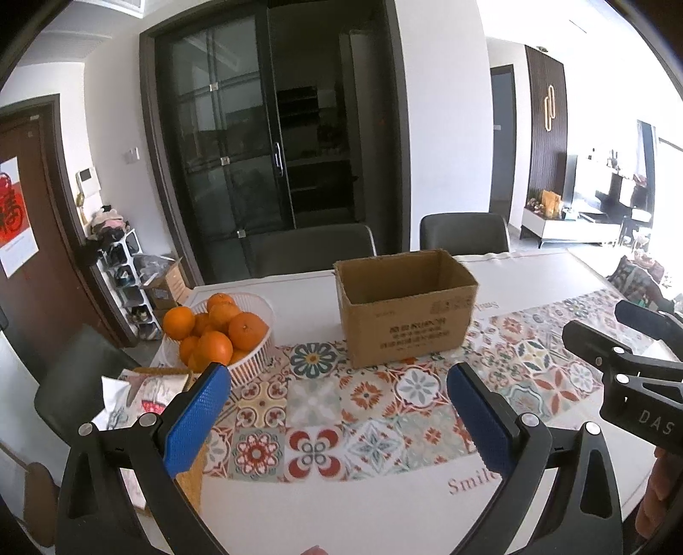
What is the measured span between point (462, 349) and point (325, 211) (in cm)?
243.5

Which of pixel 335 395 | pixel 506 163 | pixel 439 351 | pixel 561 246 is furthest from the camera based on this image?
pixel 506 163

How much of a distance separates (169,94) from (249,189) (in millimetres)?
899

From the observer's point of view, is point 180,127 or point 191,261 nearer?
point 180,127

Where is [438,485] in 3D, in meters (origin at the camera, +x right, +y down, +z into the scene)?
(0.141, 0.275, 0.275)

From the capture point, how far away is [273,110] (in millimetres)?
1218

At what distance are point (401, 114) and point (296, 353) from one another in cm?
136.9

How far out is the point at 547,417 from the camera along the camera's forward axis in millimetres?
311

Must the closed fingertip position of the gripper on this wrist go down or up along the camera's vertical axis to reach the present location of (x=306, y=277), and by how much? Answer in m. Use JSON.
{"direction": "up", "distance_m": 0.073}

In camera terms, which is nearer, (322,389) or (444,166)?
(322,389)

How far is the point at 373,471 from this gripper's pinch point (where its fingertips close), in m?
0.293

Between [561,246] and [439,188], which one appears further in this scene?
[561,246]

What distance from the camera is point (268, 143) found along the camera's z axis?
4.390ft

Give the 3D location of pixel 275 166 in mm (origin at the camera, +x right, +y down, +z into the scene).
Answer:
(-378, -738, 1415)

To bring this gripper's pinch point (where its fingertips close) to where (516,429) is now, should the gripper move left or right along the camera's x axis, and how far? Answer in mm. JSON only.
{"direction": "right", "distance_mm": 56}

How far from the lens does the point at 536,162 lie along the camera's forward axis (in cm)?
198.5

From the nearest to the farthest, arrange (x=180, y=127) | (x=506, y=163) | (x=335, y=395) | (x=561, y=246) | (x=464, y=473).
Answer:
(x=464, y=473), (x=335, y=395), (x=180, y=127), (x=561, y=246), (x=506, y=163)

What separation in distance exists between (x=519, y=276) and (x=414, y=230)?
1001 millimetres

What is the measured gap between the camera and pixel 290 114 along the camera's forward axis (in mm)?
1404

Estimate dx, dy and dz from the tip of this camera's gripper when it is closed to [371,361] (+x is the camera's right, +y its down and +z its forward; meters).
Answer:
(0.060, 0.095, 0.331)

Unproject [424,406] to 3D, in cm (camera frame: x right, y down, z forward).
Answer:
(14.4, 19.4, 39.3)

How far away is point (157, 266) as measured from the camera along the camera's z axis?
141.8 cm

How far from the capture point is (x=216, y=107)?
116.2cm

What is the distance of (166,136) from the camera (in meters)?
1.192

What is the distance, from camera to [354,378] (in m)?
0.458

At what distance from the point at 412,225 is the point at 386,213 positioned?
0.254 meters

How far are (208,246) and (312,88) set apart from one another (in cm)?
127.8
